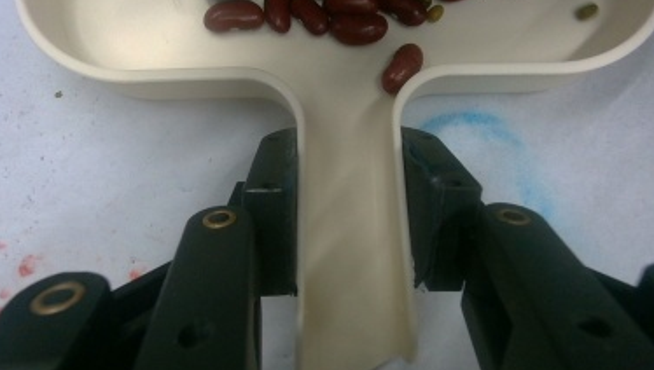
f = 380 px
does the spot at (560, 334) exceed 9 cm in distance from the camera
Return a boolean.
False
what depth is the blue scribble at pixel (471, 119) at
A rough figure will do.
11 cm.
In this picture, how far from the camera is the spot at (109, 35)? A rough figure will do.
11 cm.
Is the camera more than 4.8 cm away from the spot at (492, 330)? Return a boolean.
True
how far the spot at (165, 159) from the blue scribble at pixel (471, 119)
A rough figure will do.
9 cm.
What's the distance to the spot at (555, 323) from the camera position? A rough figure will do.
5 cm.
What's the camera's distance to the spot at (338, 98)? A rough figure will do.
11 cm.
